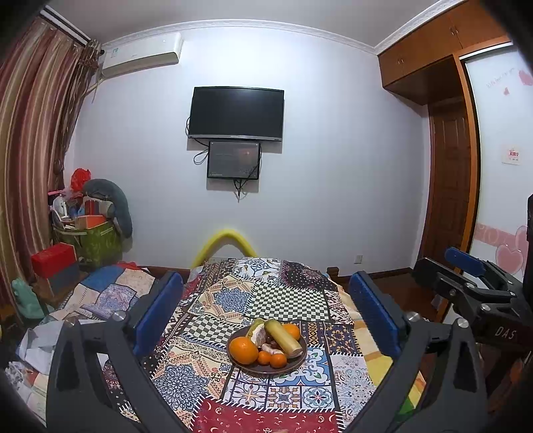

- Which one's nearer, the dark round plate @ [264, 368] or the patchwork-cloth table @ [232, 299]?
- the dark round plate
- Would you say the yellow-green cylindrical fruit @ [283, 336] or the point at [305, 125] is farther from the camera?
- the point at [305, 125]
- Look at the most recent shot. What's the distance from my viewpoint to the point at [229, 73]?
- ~1.39 meters
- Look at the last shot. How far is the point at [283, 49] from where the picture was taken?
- ~1.39 meters
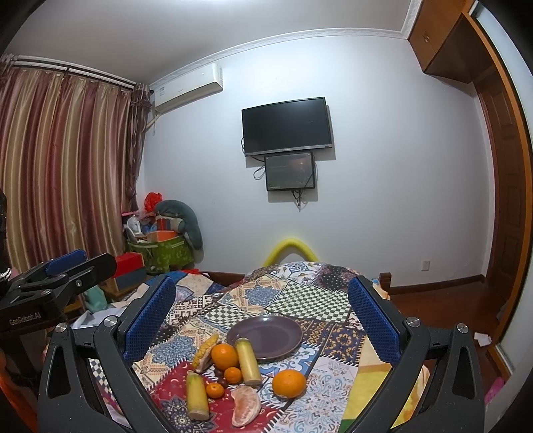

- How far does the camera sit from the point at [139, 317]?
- ~0.07 meters
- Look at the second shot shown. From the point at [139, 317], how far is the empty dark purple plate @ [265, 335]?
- ~0.49 meters
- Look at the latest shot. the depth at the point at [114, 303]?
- ~0.85 meters
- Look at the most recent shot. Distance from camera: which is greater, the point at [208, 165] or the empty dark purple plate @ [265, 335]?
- the point at [208, 165]
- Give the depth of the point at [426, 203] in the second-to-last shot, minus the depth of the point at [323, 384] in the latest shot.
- 1.50 meters
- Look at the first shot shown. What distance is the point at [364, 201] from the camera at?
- ~1.75 meters
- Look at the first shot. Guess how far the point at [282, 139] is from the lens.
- ~1.56 meters
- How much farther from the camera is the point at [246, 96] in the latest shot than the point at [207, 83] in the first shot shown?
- 0.25 meters
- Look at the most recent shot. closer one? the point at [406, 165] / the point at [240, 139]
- the point at [406, 165]
